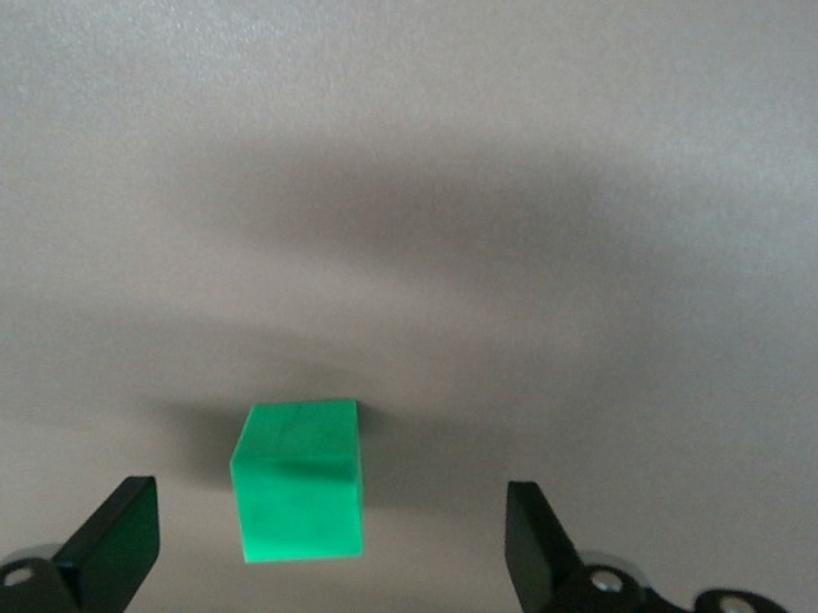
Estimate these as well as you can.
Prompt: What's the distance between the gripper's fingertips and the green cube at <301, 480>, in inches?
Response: 0.7 inches

